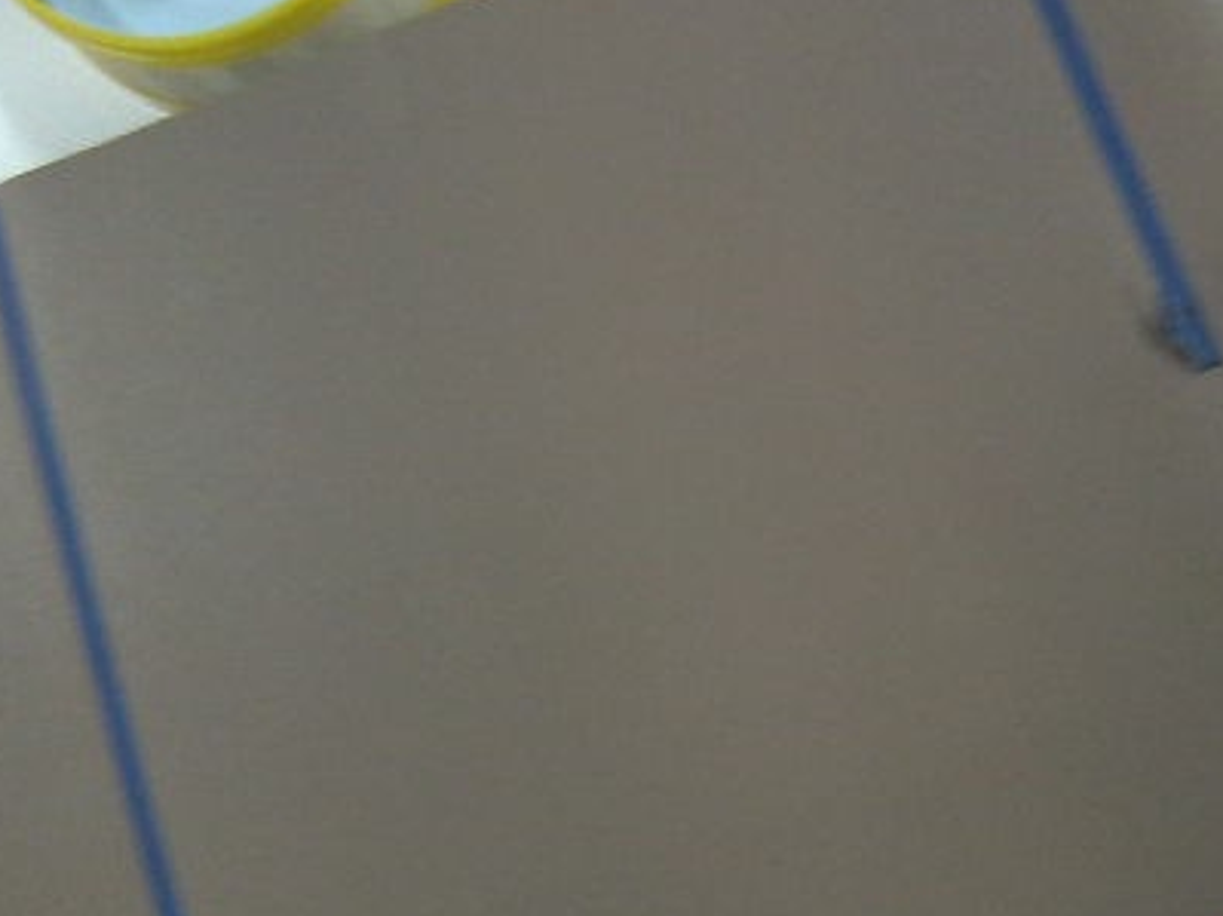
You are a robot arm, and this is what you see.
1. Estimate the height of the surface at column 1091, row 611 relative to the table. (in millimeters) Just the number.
0
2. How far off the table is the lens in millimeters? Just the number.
463
